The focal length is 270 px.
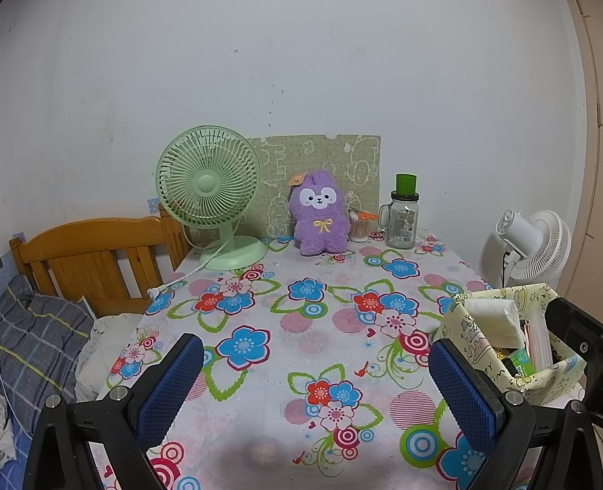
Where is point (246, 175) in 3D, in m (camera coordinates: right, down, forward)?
(-0.110, -0.141, 0.527)

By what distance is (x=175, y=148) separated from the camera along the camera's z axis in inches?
18.46

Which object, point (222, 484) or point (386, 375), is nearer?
point (222, 484)

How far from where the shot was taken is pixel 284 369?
34.2cm

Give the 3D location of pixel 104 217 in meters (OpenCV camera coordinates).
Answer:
(-0.655, -0.100, 0.726)

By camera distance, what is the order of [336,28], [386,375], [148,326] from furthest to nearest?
[336,28]
[148,326]
[386,375]

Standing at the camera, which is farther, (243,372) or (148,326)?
(148,326)

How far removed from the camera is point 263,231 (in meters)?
0.792

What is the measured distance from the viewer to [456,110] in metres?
0.667

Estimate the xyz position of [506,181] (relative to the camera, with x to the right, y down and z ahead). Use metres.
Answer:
(0.731, -0.242, 0.753)

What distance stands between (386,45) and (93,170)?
96.5cm

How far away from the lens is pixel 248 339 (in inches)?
15.78

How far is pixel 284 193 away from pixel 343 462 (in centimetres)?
66.2

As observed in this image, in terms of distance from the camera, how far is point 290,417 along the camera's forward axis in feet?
0.888

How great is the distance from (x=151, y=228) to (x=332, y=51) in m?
0.717

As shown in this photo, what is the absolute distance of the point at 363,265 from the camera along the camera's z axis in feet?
1.984

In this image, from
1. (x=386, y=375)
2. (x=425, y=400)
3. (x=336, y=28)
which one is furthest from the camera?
(x=336, y=28)

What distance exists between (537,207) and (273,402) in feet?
3.853

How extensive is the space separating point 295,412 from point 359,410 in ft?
0.247

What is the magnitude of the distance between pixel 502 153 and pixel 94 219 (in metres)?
1.395

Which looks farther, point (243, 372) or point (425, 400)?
point (243, 372)

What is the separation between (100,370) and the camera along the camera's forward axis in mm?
407

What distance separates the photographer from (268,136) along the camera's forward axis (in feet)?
2.268
